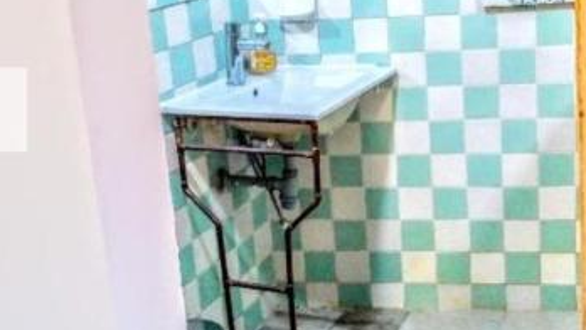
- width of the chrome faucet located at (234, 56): 0.05m
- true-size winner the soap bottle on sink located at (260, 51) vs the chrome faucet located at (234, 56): the chrome faucet
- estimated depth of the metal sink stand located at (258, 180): 3.91m
